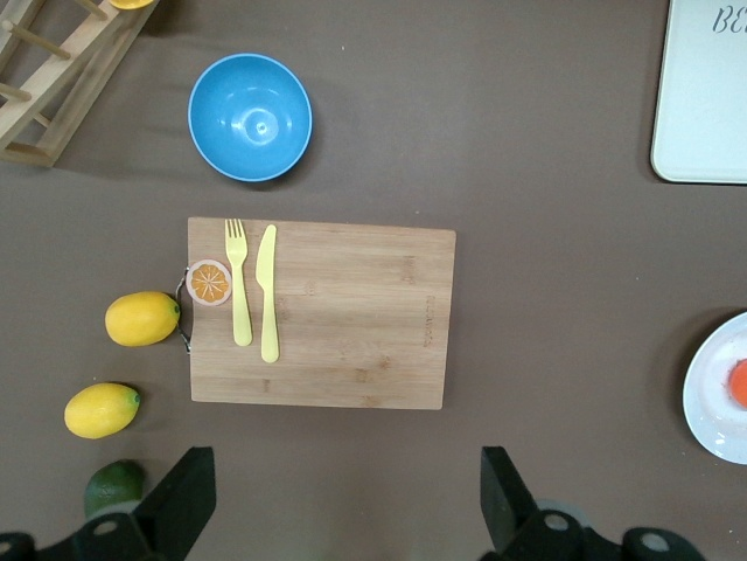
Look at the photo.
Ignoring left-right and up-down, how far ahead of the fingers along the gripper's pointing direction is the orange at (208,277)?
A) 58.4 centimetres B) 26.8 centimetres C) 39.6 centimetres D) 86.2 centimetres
C
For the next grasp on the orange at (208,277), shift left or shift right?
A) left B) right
A
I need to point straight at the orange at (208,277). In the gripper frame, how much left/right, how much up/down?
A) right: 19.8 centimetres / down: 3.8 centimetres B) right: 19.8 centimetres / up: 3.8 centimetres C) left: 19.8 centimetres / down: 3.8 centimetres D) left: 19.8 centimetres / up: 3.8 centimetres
D
